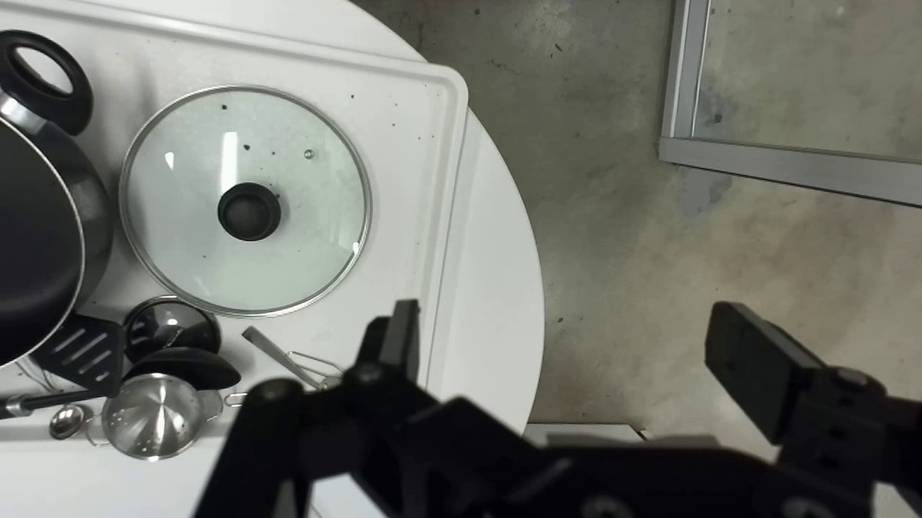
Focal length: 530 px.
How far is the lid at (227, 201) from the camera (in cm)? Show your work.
Actual span ≈ 24.6 cm
Endpoints: (119, 201), (370, 201)
Apparent span = 370 - 119 = 251 px
Distance from the camera = focal length × actual span / apparent span = 530 × 24.6 / 251 = 51.9 cm
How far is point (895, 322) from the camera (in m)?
1.70
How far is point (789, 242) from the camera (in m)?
1.51
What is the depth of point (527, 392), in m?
0.67
